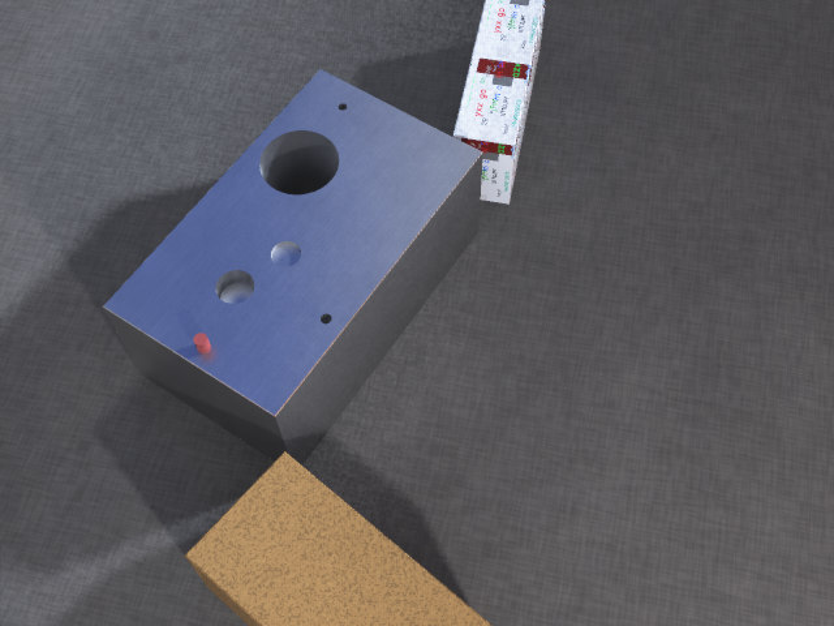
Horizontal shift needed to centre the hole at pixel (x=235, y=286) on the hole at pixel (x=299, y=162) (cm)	8cm
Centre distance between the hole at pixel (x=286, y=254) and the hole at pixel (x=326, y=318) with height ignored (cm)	4cm
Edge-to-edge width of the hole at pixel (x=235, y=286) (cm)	2cm
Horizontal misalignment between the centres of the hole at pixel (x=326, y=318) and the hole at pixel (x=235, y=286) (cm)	5cm
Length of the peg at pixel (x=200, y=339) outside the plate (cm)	1cm
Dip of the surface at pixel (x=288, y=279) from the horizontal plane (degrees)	0°
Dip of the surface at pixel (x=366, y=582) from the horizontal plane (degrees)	0°
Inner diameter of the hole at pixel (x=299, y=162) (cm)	4cm
